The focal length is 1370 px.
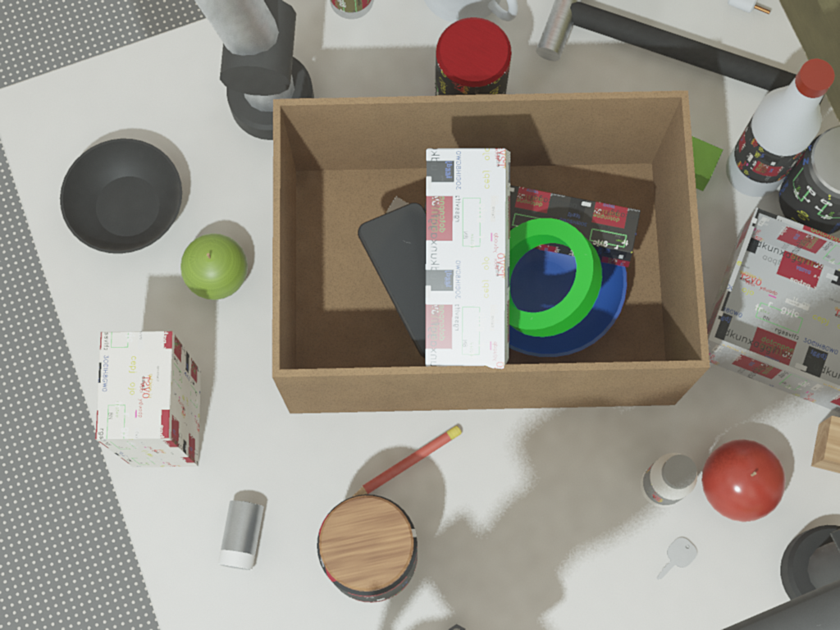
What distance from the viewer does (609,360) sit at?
4.481ft

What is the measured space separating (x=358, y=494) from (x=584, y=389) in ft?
0.796

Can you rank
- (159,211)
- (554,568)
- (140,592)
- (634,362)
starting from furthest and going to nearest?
1. (140,592)
2. (159,211)
3. (554,568)
4. (634,362)

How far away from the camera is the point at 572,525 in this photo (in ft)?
4.353

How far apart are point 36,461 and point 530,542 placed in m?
1.147

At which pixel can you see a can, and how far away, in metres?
(472, 59), 1.333 metres

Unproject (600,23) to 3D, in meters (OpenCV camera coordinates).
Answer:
(0.189, -0.305, 1.438)

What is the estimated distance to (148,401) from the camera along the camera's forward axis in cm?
119.1

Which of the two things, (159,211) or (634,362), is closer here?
(634,362)

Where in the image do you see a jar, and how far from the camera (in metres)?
(367, 548), 1.188 metres

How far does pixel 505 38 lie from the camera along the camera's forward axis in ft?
4.392

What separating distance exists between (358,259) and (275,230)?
0.182 metres

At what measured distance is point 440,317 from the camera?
1195 mm

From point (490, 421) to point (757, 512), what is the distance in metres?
0.267

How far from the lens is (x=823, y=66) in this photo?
1199 mm

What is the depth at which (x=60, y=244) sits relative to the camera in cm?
140.0

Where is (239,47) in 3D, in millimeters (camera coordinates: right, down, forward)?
(-166, -245, 1258)

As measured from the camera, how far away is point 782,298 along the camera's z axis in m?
1.382

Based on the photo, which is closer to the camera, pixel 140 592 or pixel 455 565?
pixel 455 565
